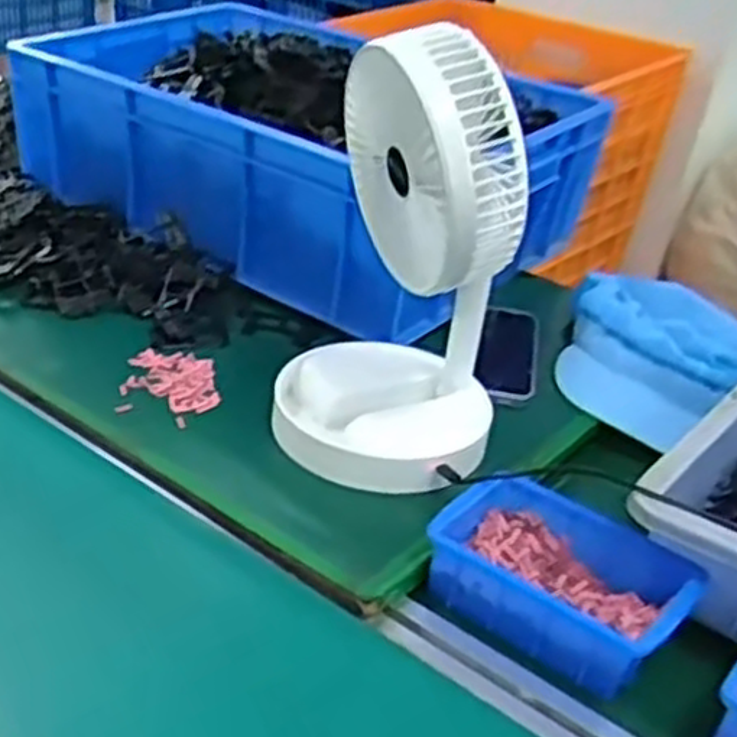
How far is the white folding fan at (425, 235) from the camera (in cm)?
68.4
